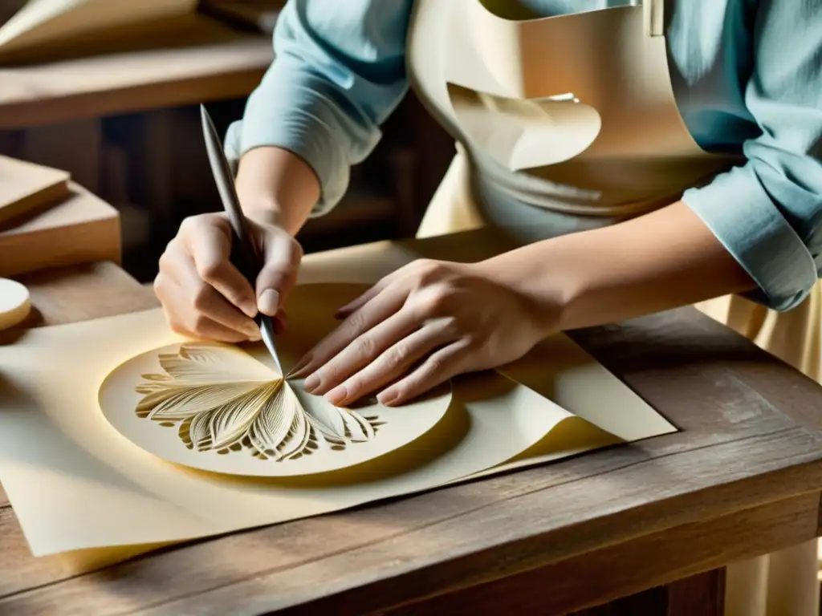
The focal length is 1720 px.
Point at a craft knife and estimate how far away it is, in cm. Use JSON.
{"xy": [239, 226], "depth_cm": 124.8}
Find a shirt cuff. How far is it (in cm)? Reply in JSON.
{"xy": [756, 237], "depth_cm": 126.0}
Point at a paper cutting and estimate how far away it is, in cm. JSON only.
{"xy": [255, 403], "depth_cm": 117.2}
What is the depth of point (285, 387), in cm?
119.5
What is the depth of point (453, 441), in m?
1.14
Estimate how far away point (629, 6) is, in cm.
129.7
